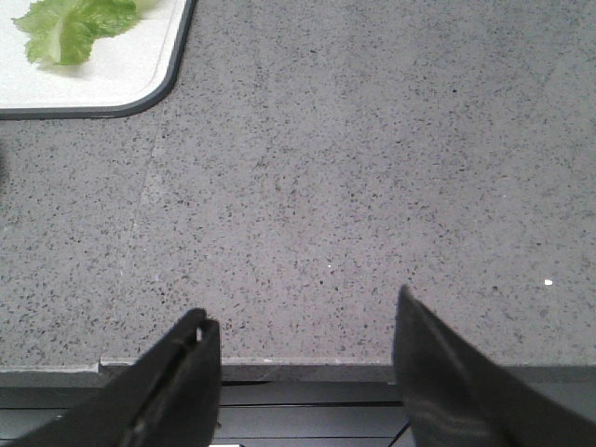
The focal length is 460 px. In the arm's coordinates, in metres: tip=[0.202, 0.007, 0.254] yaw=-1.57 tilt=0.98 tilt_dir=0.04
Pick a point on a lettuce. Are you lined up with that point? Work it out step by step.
Lettuce: at (62, 27)
Spot straight below the gripper: (328, 442)
Error right in the image: about -0.208 m
Error up in the image: about 0.322 m
Image right, in the arm's axes = (cos(yaw), sin(yaw)) = (cos(-1.57), sin(-1.57)) = (0.001, -1.000)
Image up, in the arm's axes = (-sin(yaw), cos(yaw)) = (1.000, 0.001)
Move = error right * image right + error up * image up = -0.208 * (0.001, -1.000) + 0.322 * (1.000, 0.001) = (0.322, 0.208) m
Goal = tip + move = (0.202, 0.007) + (0.322, 0.208) = (0.524, 0.215) m
Length of the move = sqrt(0.322^2 + 0.208^2) = 0.383 m
Lined up (within 0.02 m)? 0.383 >= 0.02, so no
